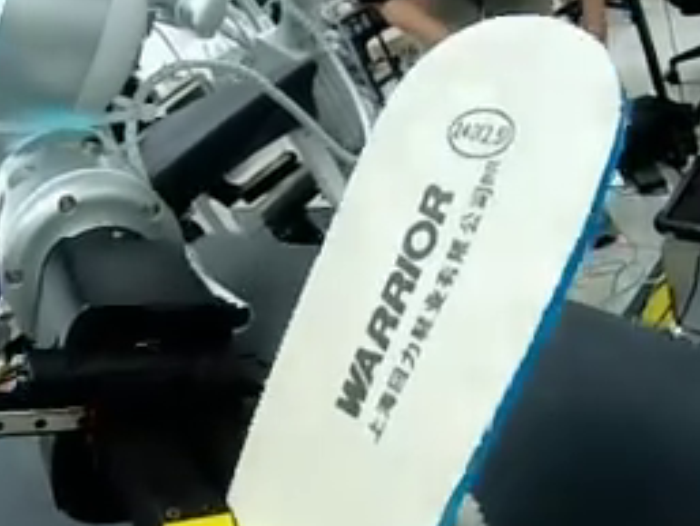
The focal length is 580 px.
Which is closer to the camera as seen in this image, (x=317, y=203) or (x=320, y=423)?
(x=320, y=423)

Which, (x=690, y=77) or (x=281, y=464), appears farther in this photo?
(x=690, y=77)

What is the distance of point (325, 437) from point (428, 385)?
0.101 ft

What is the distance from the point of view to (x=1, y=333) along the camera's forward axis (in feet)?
3.653

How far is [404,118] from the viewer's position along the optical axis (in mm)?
116

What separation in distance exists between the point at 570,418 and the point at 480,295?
144 millimetres

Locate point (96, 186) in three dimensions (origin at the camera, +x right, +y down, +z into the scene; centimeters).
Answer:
(-11.8, -4.0, 25.4)

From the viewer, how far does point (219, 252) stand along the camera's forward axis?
55.6 cm

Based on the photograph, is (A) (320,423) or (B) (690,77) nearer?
(A) (320,423)

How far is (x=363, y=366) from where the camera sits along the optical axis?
4.36 inches

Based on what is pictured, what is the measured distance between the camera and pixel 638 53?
97.95 inches

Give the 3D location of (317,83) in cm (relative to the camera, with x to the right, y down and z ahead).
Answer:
(-10.0, -58.9, 181.1)

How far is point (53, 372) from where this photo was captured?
164 millimetres

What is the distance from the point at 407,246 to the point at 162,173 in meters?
1.190

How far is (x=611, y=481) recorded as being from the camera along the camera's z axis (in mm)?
178

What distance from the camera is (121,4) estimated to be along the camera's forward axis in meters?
0.262

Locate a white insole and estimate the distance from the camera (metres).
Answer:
(418, 336), 0.101 metres

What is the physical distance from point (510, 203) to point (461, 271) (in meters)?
0.014
